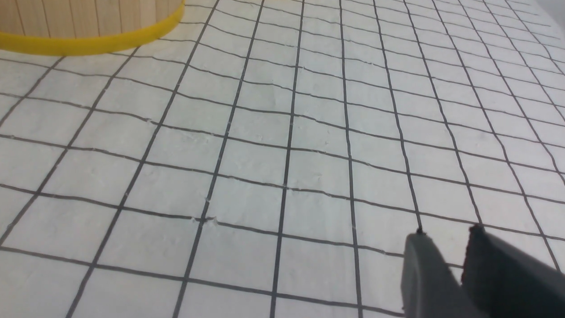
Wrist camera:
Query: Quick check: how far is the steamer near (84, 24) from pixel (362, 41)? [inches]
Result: Straight line: 11.5 in.
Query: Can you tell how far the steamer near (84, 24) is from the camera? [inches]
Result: Estimated at 13.3 in.
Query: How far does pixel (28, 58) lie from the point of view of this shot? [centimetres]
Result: Looks like 33.7 cm.
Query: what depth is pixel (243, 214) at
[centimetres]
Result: Its depth is about 25.9 cm.
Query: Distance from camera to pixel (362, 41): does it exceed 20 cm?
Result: Yes
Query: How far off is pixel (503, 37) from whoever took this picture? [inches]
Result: Roughly 22.2 in from the viewpoint.
